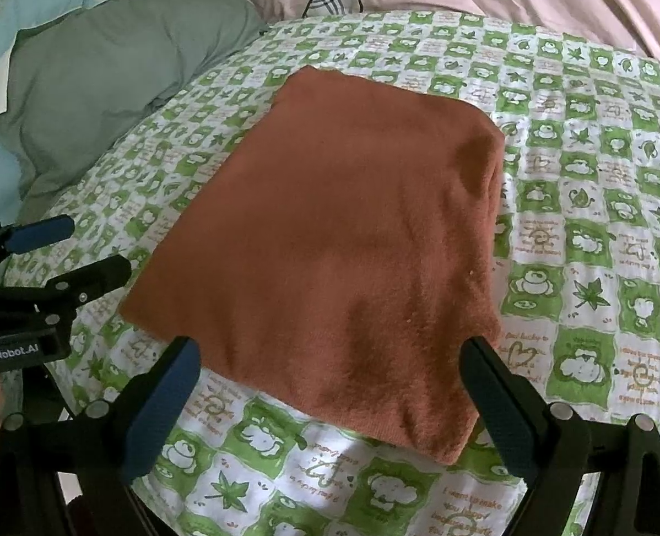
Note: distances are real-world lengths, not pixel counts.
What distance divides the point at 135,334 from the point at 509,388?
244 millimetres

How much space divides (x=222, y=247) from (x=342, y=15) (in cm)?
48.8

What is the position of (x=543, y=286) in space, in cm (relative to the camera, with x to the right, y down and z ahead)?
(13.0, 1.3, 17.9)

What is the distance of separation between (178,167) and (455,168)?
0.977ft

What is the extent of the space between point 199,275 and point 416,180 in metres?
0.155

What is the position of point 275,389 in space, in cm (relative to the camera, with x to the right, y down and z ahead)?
(-2.6, 5.9, 15.7)

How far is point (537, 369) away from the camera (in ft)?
0.489

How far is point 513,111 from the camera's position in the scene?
11.21 inches

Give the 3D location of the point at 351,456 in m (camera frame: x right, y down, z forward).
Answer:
(0.012, 0.101, 0.161)

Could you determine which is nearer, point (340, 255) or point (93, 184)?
point (340, 255)

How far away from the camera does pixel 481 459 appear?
0.131 m

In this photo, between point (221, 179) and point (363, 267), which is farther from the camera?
point (221, 179)

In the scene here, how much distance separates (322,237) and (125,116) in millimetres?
458

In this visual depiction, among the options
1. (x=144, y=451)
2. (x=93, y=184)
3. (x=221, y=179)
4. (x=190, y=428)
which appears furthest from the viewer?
(x=93, y=184)

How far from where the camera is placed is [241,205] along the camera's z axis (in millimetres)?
224

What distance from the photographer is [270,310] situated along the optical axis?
0.586 feet

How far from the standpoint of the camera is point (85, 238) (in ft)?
1.054

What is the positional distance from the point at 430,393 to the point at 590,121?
312mm

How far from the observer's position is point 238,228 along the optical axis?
0.212 meters

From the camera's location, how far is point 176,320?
19.7cm

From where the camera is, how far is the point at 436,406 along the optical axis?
14.0 cm

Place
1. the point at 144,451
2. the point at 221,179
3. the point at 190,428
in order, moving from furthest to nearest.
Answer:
the point at 221,179 → the point at 190,428 → the point at 144,451

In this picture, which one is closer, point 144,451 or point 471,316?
point 144,451
